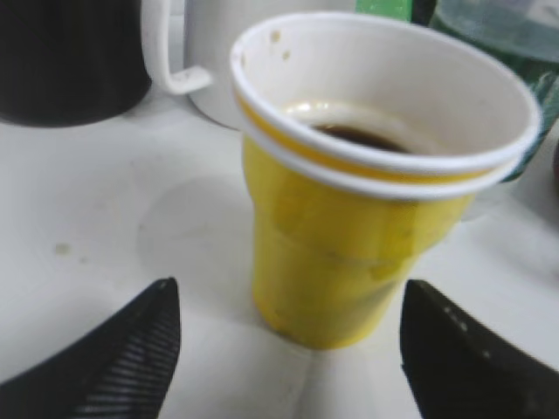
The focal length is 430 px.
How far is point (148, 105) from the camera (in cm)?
23.3
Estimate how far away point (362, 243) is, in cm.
9.5
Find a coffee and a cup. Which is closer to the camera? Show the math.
Coffee: pixel (362, 137), depth: about 13.3 cm
Cup: pixel (348, 213), depth: about 8.8 cm
Compare the depths: 8.8 < 13.3
Answer: cup
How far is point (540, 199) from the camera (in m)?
0.216
